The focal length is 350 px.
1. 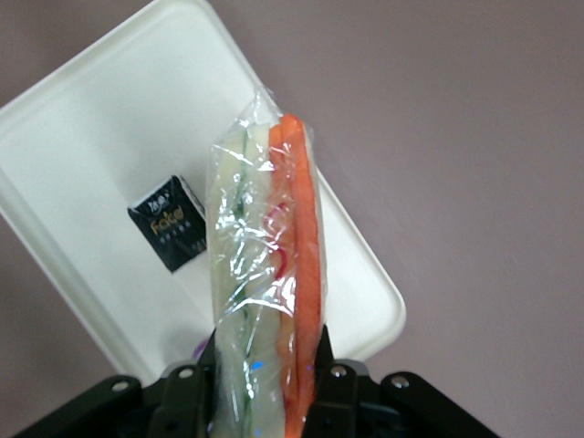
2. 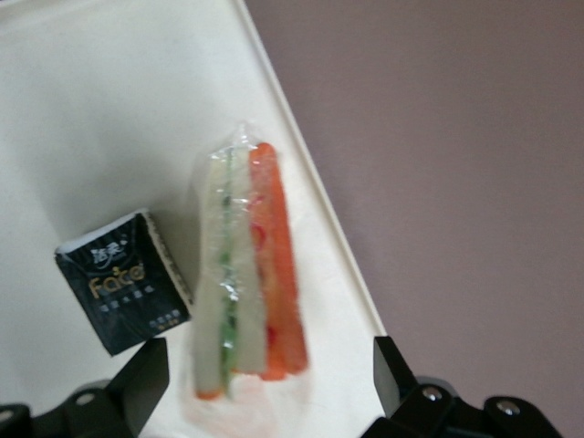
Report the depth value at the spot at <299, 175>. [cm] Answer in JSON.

{"value_cm": 24.4}

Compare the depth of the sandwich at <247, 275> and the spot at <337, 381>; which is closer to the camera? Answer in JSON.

{"value": "sandwich at <247, 275>"}

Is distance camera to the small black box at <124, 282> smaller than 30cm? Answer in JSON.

{"value": true}

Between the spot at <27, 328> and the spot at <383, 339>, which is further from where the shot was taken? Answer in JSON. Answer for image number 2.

{"value": "spot at <27, 328>"}

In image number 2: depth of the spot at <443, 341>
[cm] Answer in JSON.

{"value_cm": 27.6}

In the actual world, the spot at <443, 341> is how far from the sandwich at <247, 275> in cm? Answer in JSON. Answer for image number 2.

{"value_cm": 17.8}

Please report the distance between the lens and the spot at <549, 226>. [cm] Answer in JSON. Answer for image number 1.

{"value_cm": 34.4}

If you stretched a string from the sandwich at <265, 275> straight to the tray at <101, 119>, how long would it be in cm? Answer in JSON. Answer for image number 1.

{"value_cm": 27.7}

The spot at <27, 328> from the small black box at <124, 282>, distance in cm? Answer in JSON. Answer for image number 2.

{"value_cm": 8.7}

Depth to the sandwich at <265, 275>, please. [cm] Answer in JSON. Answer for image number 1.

{"value_cm": 13.6}

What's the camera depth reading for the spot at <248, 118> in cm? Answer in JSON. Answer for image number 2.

{"value_cm": 23.4}

